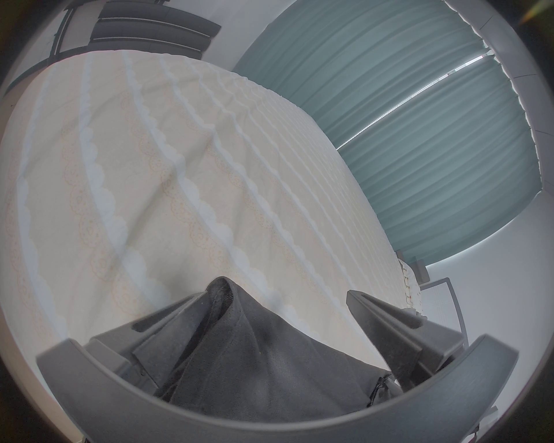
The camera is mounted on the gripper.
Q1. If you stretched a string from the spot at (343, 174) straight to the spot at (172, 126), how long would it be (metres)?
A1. 0.799 m.

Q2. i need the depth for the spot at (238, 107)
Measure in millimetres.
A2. 283 mm.

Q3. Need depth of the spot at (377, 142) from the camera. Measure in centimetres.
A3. 110.4 cm.

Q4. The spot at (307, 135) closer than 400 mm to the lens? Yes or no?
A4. No.

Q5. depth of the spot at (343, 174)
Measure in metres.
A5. 0.755 m.

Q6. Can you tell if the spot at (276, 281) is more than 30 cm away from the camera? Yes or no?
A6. No.

